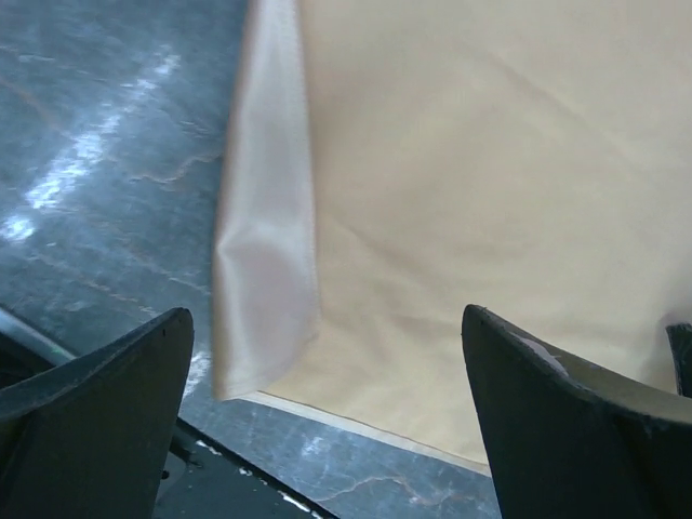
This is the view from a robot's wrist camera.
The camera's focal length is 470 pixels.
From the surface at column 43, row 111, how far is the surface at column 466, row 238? 9.3 inches.
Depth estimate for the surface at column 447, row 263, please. 11.5 inches.
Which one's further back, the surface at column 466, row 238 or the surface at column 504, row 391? The surface at column 466, row 238.
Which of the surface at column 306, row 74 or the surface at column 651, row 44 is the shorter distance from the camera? The surface at column 306, row 74.
